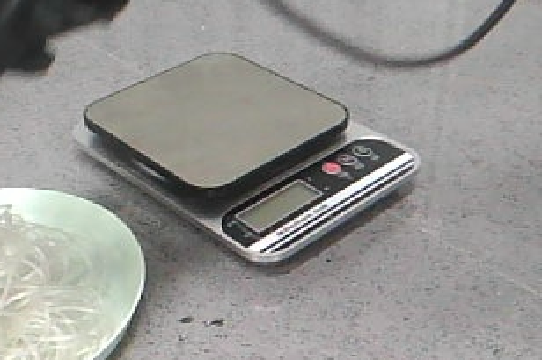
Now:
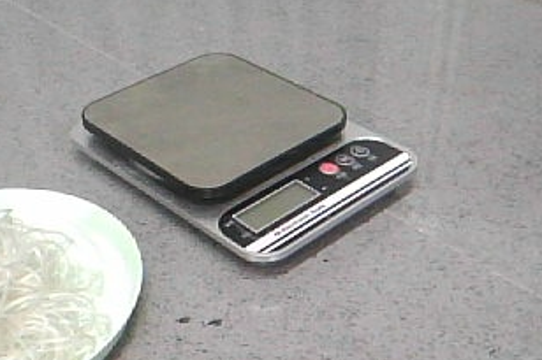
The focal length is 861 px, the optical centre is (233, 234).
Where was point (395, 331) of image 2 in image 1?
[397, 331]
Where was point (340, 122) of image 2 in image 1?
[342, 121]
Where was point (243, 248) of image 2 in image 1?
[245, 248]
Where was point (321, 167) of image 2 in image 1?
[323, 167]
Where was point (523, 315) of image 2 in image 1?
[526, 315]
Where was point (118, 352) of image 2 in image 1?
[121, 351]
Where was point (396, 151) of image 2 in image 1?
[399, 151]
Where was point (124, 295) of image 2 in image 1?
[126, 295]
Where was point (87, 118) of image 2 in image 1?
[88, 117]
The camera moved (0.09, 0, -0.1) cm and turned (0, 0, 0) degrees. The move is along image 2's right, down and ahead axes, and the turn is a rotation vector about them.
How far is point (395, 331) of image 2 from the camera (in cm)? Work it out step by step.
Same point in image 1: (397, 331)
Lens distortion: small
Corrected for the turn = (397, 331) rotated by (0, 0, 0) degrees = (397, 331)
Shift in x = 397 - 395 = 2 px, too small to triangulate
Depth ~ 45.5 cm
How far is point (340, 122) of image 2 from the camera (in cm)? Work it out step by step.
Same point in image 1: (342, 121)
Lens distortion: small
Corrected for the turn = (342, 121) rotated by (0, 0, 0) degrees = (342, 121)
Shift in x = 342 - 340 = 2 px, too small to triangulate
Depth ~ 56.0 cm
